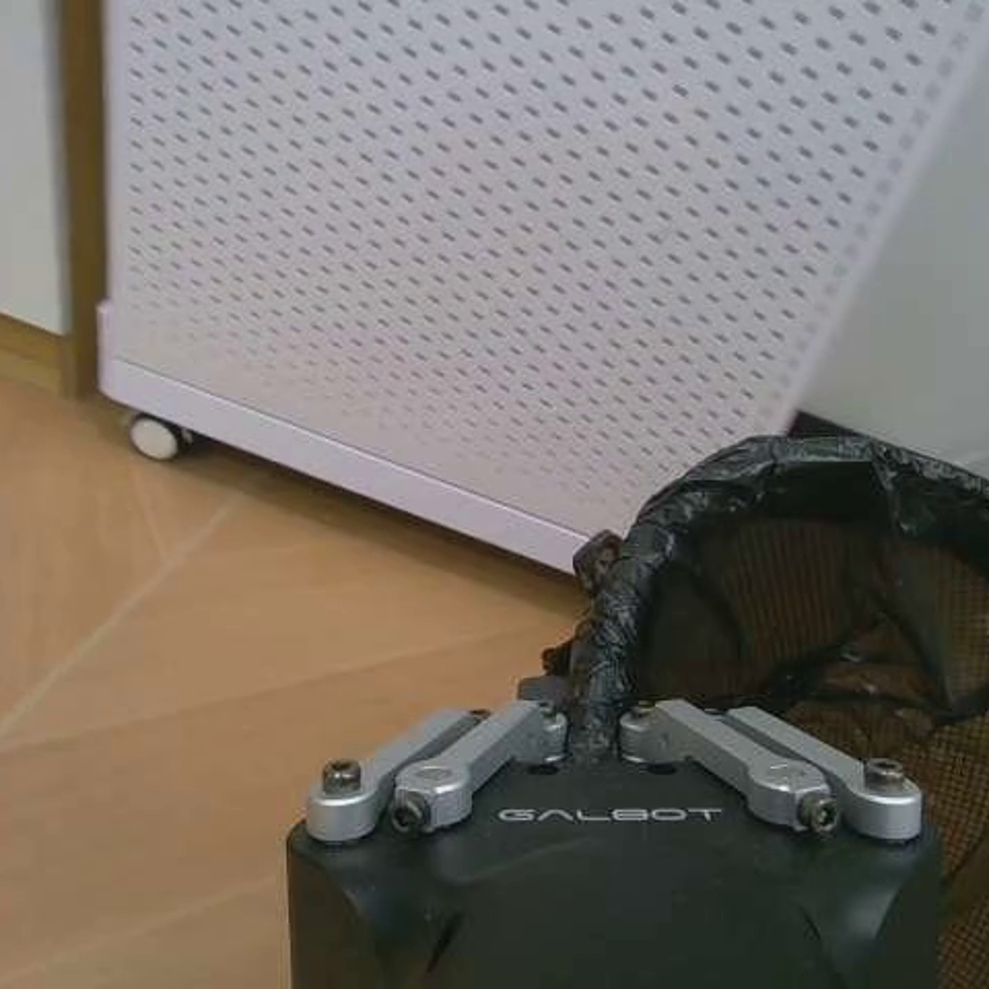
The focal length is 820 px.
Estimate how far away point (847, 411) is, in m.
1.118
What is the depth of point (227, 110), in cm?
56.3
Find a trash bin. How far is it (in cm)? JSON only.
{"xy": [858, 588], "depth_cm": 27.3}
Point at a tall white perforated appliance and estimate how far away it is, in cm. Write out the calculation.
Pixel: (483, 262)
Edge pixels: (110, 283), (856, 283)
Span in the image = 856 - 110 = 746 px
Actual span ≈ 58.0 cm
Depth = focal length · actual span / span in the image = 820 · 58.0 / 746 = 63.8 cm
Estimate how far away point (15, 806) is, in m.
0.491
